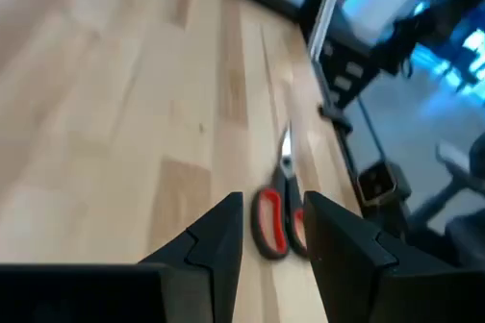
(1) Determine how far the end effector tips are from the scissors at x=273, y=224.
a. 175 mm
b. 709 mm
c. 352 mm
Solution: a.
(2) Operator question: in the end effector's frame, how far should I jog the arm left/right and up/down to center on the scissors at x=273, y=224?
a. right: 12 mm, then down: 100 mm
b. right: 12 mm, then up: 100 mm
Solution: a.
